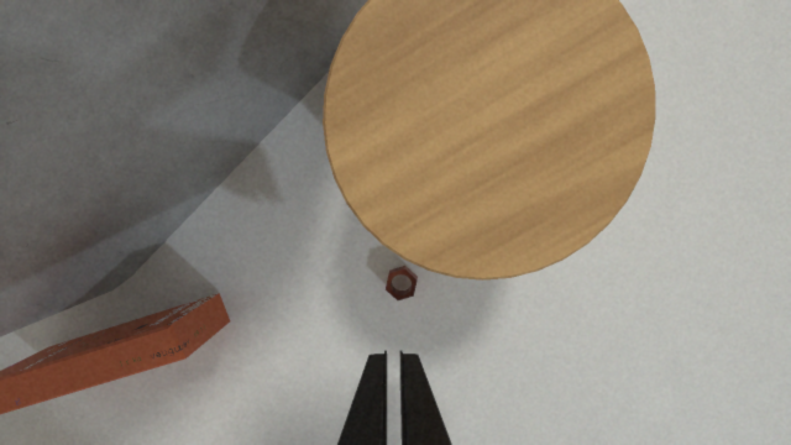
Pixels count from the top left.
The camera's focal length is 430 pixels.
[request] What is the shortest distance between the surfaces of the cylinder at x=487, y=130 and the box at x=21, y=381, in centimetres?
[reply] 7 centimeters
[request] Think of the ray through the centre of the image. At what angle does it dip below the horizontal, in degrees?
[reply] 81 deg
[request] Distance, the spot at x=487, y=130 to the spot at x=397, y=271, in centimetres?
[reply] 8 centimeters
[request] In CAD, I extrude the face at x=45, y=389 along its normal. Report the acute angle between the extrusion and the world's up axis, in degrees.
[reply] 0 deg
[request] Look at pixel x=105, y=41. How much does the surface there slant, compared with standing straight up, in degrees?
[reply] 0 deg
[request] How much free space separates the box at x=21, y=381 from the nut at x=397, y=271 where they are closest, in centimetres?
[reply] 6 centimeters
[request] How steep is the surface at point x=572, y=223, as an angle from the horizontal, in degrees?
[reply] 0 deg
